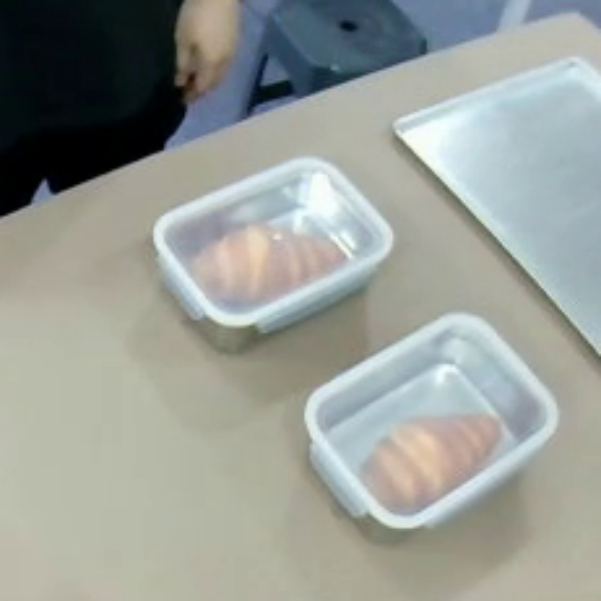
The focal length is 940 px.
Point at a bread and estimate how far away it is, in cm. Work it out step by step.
Position in the image: (433, 451)
Edges: (410, 420), (455, 488)
Apparent size = sqrt((455 - 410)^2 + (488 - 420)^2) = 82 px
Physical size: about 6.6 cm
Distance = focal length * physical size / apparent size = 940 * 6.6 / 82 = 75.7 cm
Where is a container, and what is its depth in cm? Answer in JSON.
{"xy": [456, 365], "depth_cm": 78.5}
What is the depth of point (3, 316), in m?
0.816
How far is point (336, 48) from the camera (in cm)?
168.6
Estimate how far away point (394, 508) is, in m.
0.717
